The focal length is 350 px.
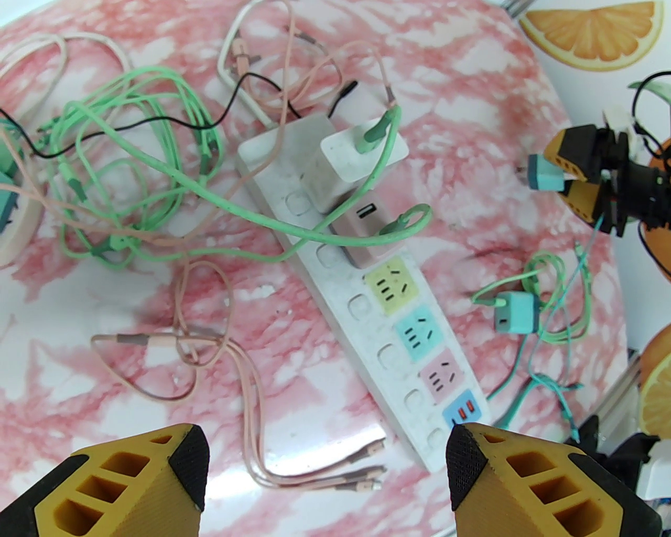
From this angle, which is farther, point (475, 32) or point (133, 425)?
point (475, 32)

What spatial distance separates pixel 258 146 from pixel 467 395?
0.254m

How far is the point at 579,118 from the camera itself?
473mm

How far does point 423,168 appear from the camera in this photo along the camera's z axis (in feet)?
1.044

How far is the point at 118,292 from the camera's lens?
0.225 metres

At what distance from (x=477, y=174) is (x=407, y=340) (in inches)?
7.93

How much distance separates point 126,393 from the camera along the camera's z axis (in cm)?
21.5

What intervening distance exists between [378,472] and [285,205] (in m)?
0.225

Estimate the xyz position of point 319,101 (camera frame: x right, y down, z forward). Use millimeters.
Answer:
(-5, -153, 297)

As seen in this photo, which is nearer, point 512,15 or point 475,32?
point 475,32

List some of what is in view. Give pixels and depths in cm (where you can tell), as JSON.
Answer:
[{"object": "white cube adapter", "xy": [351, 157], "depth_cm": 19.8}, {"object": "pink block adapter", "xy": [367, 231]}]

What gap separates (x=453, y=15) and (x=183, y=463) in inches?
22.95

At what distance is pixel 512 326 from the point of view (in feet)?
0.971

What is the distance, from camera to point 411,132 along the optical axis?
32.1 cm

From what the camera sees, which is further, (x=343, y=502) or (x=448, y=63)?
(x=448, y=63)

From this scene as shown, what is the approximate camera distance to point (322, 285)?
0.240m

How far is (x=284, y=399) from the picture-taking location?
0.249m

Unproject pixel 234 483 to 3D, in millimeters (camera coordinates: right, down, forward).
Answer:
(-69, 162, 227)
